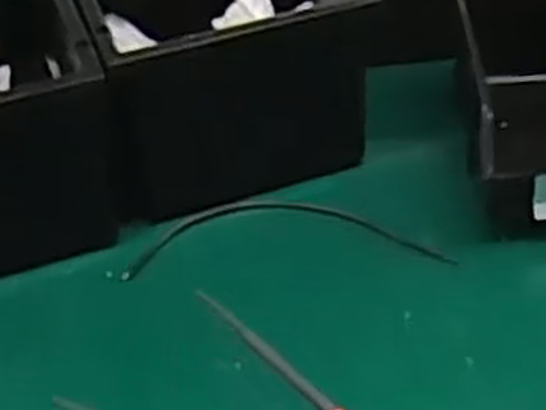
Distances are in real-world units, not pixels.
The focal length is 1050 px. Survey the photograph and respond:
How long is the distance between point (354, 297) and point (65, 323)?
153mm

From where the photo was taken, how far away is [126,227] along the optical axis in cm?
59.9

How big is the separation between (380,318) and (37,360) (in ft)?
0.582

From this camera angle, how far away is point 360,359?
52.1cm

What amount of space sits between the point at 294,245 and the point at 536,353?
0.147 meters

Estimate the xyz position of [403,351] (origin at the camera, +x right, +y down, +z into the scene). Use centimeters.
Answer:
(6.6, 7.4, 52.6)

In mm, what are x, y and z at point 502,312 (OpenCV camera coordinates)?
(120, 56, 541)

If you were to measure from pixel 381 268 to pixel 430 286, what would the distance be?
29 mm

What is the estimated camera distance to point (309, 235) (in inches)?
23.29

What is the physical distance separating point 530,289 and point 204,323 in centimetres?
17.3

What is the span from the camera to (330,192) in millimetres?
618

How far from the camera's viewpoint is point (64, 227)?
583 millimetres

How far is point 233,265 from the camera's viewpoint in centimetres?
57.7

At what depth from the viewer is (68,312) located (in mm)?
562

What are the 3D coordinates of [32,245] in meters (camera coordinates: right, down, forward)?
(-0.132, 0.022, 0.582)

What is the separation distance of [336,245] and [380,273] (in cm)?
3.2

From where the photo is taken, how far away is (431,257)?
0.574 m

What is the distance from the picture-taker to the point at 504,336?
1.735ft
